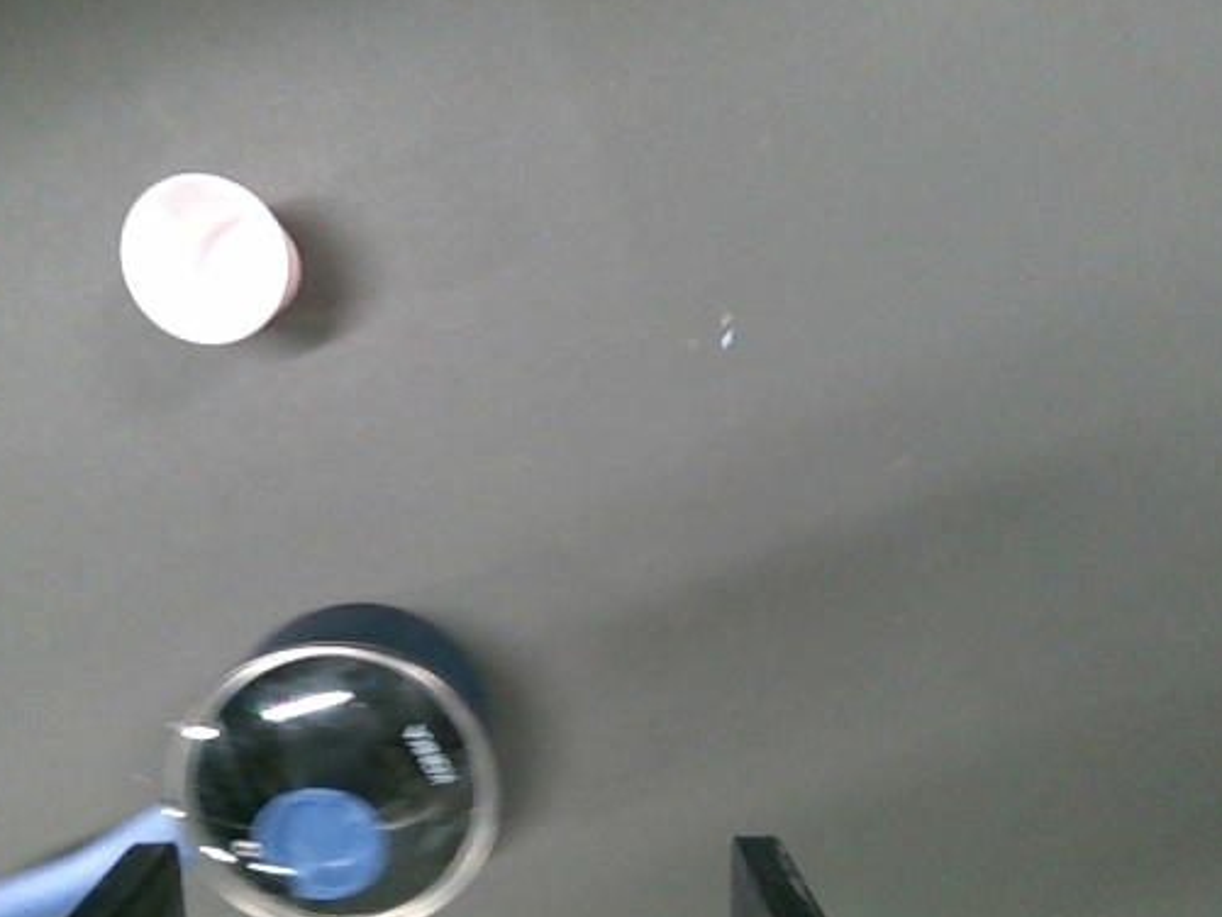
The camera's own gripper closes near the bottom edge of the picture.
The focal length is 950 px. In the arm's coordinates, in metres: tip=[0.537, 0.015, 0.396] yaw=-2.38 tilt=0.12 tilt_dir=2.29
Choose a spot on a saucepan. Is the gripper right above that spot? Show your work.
Saucepan: at (342, 767)
Going straight down, the gripper lands at: (506, 508)
Offset right in the picture ≈ -0.087 m
Offset up in the picture ≈ -0.123 m
Picture right, in the arm's axes = (cos(yaw), sin(yaw)) = (cos(-2.38), sin(-2.38)) = (-0.724, -0.690)
Picture up, in the arm's axes = (-sin(yaw), cos(yaw)) = (0.690, -0.724)
Move = offset right × picture right + offset up × picture up = -0.087 × (-0.724, -0.690) + (-0.123) × (0.690, -0.724) = (-0.022, 0.149) m
Goal = tip + move = (0.537, 0.015) + (-0.022, 0.149) = (0.515, 0.164) m
Distance to move = √((-0.022)² + 0.149²) = 0.151 m
Lined up (within 0.02 m)? 0.151 ≥ 0.02, so no
